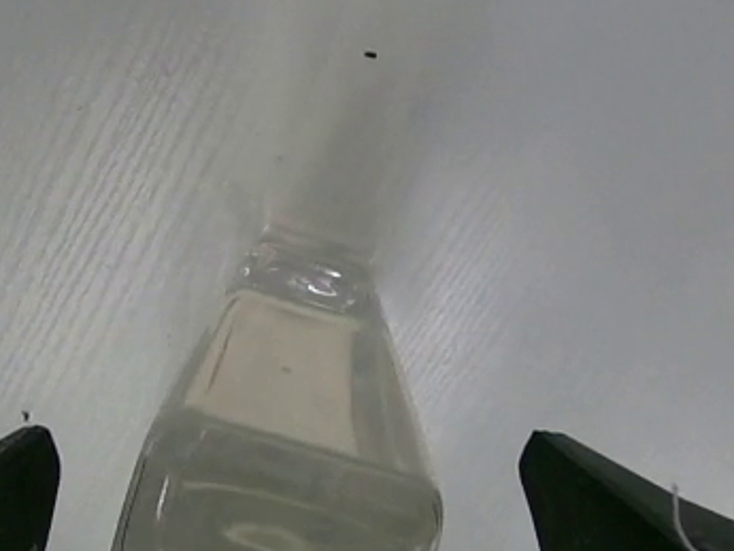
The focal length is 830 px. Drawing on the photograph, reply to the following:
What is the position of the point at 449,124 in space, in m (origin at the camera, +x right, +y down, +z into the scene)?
(0.025, -0.046, 0.263)

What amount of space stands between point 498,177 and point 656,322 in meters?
0.07

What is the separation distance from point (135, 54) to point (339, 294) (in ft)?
0.32

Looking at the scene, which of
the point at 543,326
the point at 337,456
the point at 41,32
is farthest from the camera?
the point at 543,326

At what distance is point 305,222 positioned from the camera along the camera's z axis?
26.6 centimetres

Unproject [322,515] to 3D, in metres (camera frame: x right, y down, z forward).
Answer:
(-0.006, 0.033, 0.112)

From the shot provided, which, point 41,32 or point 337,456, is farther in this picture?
point 41,32

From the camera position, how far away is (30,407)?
0.27 metres

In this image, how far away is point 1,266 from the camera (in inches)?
10.36

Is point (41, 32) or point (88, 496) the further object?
point (88, 496)

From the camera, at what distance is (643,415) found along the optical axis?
11.24 inches

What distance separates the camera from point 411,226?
268mm

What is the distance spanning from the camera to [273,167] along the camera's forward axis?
262 mm

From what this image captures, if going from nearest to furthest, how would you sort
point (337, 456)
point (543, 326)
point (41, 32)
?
point (337, 456)
point (41, 32)
point (543, 326)

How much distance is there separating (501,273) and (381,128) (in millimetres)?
60

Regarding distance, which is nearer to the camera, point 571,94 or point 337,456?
point 337,456

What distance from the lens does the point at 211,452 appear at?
0.11 meters

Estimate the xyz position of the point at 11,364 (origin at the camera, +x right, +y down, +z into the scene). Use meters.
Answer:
(-0.120, 0.030, 0.269)

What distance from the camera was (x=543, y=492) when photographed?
0.478 ft

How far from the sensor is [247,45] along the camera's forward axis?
0.26m

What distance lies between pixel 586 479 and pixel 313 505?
0.04 metres

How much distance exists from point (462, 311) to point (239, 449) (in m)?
0.17

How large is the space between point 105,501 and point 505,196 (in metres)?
0.17
